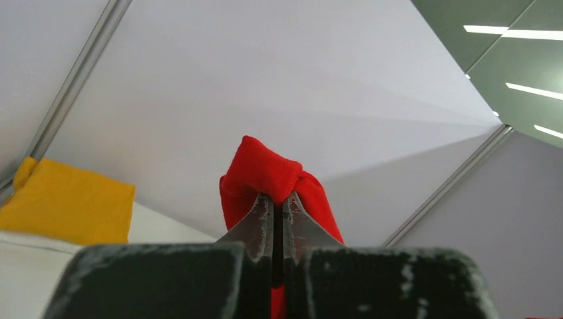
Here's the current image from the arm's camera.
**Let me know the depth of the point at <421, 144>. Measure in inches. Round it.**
40 inches, roughly.

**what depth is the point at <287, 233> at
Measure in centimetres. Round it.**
Roughly 9 centimetres.

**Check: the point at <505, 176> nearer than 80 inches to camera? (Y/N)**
Y

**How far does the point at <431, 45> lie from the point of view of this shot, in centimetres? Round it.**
Estimated at 85 centimetres.

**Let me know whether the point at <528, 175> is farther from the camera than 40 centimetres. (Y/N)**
Y

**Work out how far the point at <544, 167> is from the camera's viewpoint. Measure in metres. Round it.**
About 0.91 metres from the camera.

